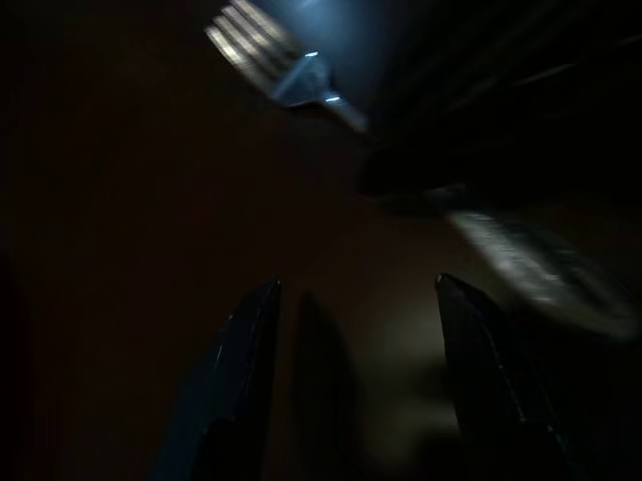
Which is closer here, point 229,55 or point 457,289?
point 457,289

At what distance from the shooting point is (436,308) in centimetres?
11.3

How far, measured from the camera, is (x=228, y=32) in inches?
6.23

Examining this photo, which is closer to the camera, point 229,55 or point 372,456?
point 372,456

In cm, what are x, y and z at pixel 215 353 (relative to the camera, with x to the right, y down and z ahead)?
(-2.1, 2.1, 7.6)

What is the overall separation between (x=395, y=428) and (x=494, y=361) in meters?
0.04

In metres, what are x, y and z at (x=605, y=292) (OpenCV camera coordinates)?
(0.068, 0.012, 0.098)

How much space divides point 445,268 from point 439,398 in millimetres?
35

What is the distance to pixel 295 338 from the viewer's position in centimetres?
12.0

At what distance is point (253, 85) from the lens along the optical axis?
0.495 ft

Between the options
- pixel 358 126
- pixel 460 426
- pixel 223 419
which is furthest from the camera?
pixel 358 126

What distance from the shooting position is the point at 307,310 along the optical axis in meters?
0.12

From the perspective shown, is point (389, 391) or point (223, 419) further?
point (389, 391)

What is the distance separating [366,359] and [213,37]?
13.7 centimetres

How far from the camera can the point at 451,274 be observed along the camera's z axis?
11.4 cm

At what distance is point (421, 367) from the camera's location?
11.0 cm

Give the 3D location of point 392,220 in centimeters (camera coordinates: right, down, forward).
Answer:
(2.0, -0.6, 12.0)

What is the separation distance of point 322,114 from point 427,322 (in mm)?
76

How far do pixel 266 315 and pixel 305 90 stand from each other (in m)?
0.09

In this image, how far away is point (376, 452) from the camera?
10.7 cm

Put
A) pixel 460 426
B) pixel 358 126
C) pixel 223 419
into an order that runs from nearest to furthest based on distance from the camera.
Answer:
pixel 223 419
pixel 460 426
pixel 358 126

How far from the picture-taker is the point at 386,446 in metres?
0.11
